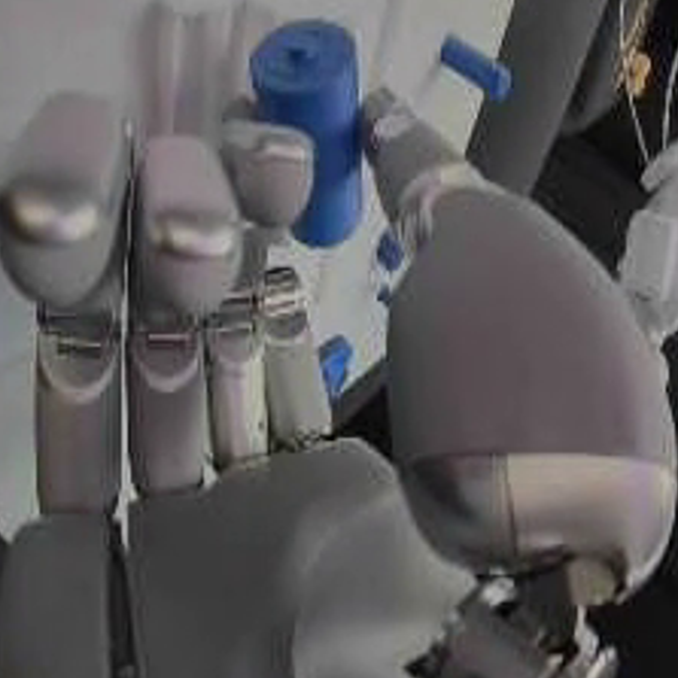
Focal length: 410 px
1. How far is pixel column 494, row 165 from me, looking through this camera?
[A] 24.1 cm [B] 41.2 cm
[B]
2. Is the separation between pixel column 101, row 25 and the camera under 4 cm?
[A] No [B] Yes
[A]
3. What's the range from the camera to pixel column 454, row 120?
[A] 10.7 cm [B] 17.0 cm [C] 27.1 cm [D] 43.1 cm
[C]
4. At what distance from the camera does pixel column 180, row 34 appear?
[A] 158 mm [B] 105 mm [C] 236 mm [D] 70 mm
[B]
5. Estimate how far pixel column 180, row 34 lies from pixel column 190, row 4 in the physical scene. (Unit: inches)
0.3 in.
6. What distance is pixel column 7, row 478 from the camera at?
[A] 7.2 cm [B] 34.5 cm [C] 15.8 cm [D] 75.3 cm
[C]
